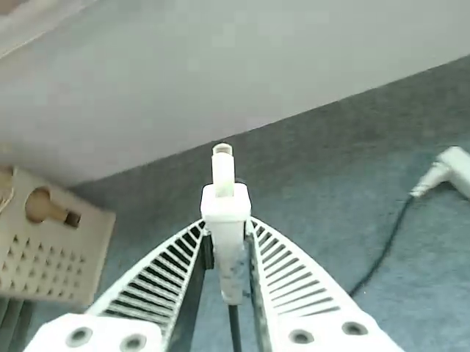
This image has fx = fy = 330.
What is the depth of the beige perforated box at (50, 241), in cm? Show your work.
Real span ≈ 13.1 cm
Endpoints: (43, 299), (58, 187)
Span in the image = √((58 - 43)² + (299 - 187)²) = 113 px
Depth = focal length × real span / span in the image = 330 × 13.1 / 113 = 38.3 cm
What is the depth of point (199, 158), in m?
0.452
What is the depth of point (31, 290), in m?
0.368
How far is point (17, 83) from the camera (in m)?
0.367
